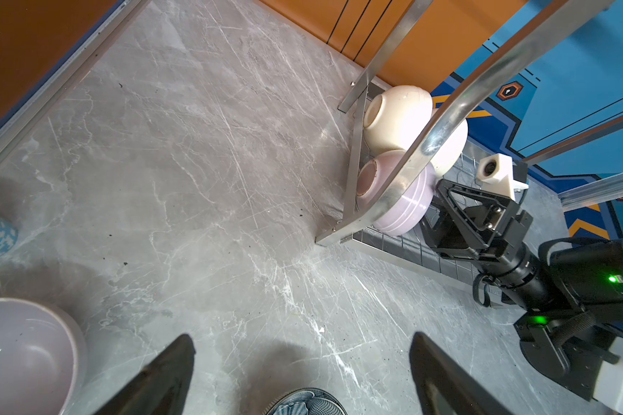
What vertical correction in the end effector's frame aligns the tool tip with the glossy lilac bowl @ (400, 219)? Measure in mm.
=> down 54 millimeters
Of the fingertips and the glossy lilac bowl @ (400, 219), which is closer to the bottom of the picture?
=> the fingertips
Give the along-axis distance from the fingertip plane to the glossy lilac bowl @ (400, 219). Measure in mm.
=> around 197 millimeters
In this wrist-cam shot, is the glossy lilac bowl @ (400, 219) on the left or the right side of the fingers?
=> right
